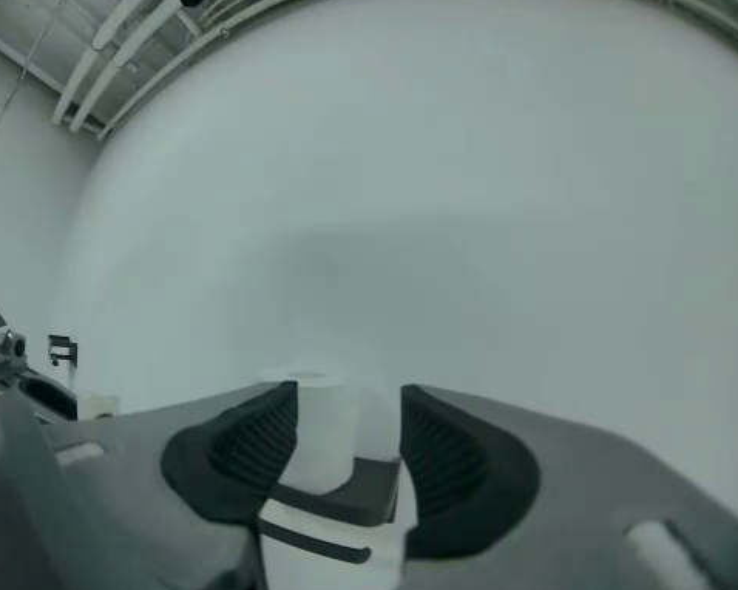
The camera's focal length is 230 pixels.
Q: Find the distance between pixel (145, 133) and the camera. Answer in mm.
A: Approximately 588 millimeters.
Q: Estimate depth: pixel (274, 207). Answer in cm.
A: I'd say 32.3 centimeters.
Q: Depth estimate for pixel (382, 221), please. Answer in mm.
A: Around 283 millimeters.
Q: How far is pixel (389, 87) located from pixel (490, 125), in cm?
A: 18.8 centimeters or so.
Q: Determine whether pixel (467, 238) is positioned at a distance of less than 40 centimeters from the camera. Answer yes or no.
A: yes
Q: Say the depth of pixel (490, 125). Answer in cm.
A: Roughly 27.0 centimeters from the viewpoint.
